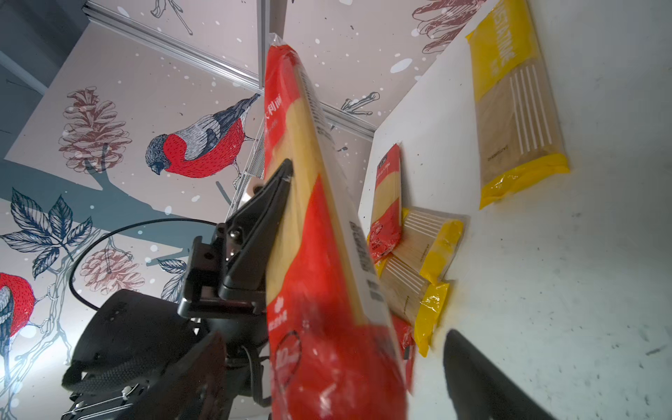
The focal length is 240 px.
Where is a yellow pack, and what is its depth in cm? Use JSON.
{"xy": [512, 109], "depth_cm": 26.8}
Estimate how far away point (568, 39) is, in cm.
25.7
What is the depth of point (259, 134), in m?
0.799
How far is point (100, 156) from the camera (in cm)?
65.9
